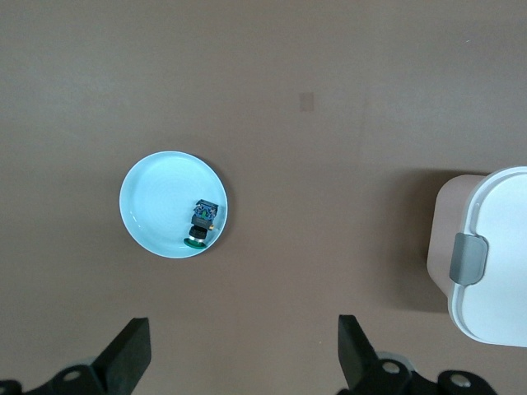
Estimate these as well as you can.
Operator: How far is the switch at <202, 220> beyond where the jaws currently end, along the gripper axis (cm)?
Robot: 36.2 centimeters
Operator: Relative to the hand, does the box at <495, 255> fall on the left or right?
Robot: right
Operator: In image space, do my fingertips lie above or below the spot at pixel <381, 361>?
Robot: above
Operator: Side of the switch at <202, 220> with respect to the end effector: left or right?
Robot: left
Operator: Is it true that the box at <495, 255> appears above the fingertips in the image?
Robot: yes
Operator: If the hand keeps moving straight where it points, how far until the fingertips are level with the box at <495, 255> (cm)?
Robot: 22.9 centimeters
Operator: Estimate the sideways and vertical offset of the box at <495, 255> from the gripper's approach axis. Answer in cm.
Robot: right: 29.5 centimeters; down: 2.6 centimeters
